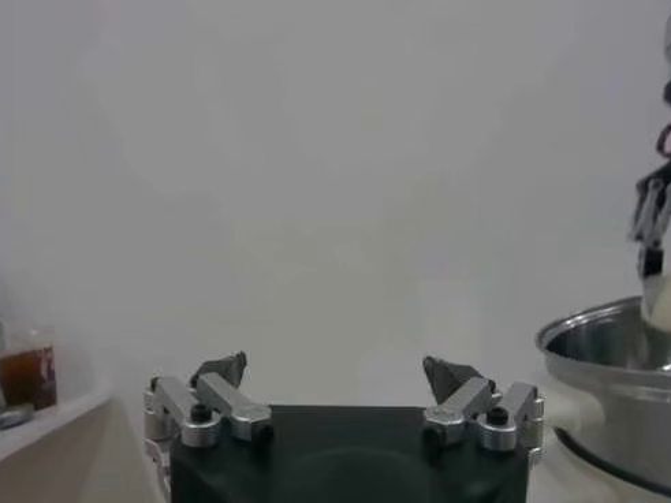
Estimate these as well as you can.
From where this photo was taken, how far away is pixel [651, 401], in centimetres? Maybe 26.8 cm.
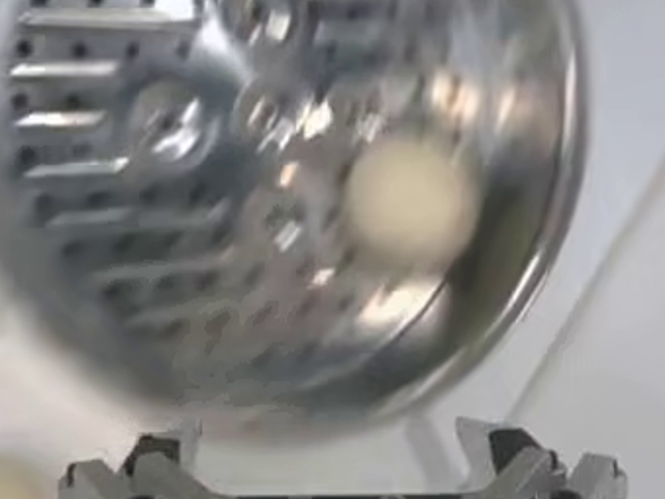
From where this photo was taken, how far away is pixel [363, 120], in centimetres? Maybe 35.5 cm.
